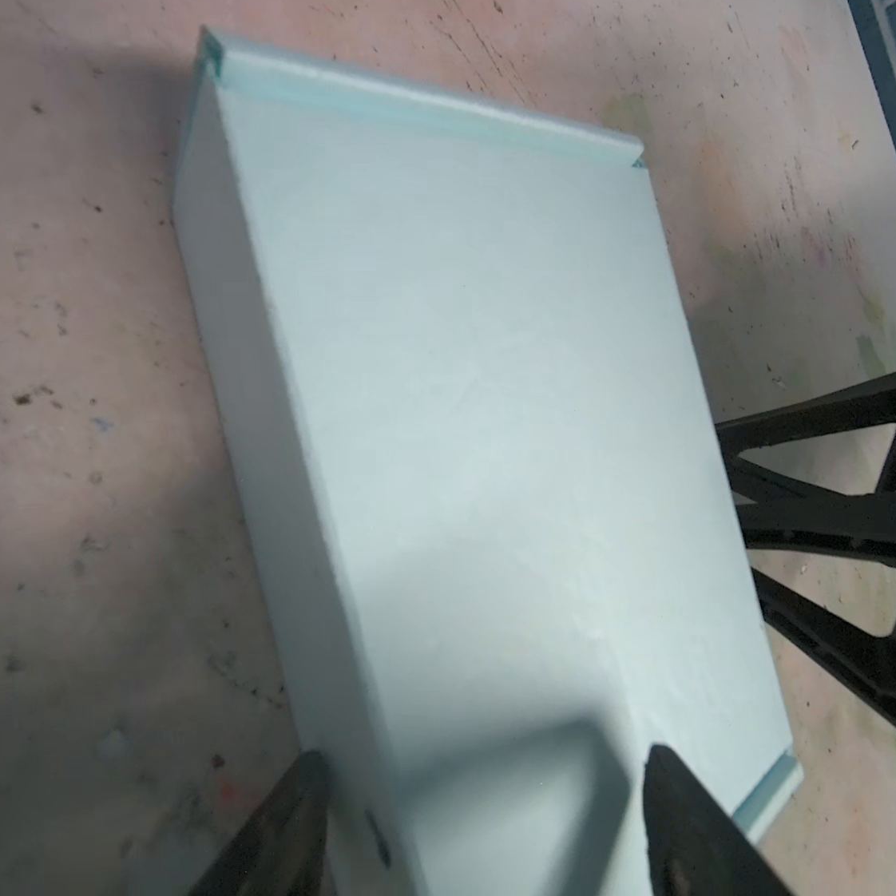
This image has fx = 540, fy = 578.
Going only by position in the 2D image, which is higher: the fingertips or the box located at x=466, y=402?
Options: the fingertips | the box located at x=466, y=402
the box located at x=466, y=402
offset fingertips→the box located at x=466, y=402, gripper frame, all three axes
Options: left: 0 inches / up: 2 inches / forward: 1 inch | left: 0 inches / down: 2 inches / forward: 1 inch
left: 0 inches / up: 2 inches / forward: 1 inch
